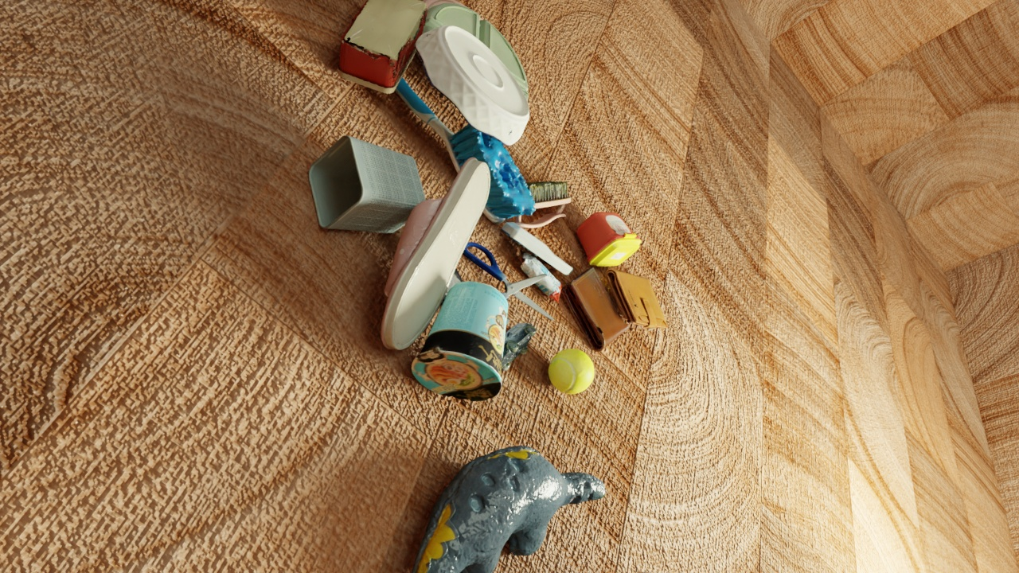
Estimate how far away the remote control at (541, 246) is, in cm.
113.3
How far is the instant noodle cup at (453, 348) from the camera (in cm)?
89.1
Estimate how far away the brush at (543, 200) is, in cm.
118.3
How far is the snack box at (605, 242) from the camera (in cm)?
126.1
